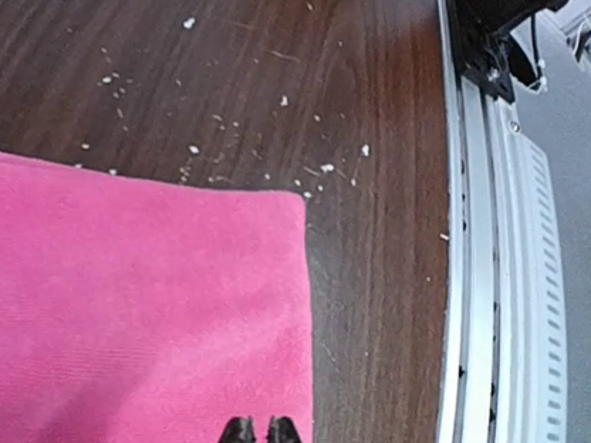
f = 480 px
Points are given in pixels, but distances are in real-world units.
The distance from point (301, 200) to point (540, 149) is 273 millimetres.
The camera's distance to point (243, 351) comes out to 170 millimetres.
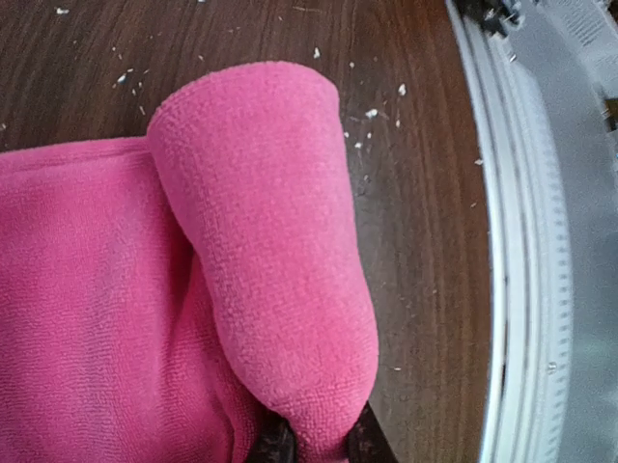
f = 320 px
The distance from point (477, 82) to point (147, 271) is 244 millimetres.
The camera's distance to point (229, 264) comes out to 70 millimetres.
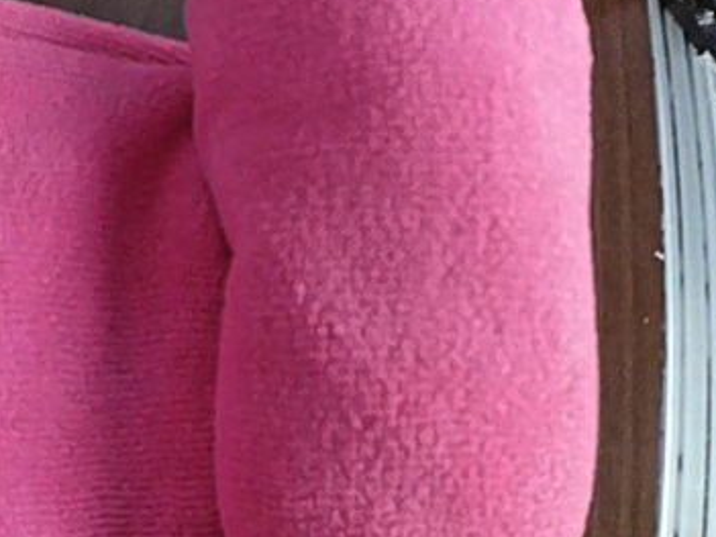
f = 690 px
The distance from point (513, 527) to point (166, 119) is 72 millimetres.
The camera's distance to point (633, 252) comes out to 226 millimetres.
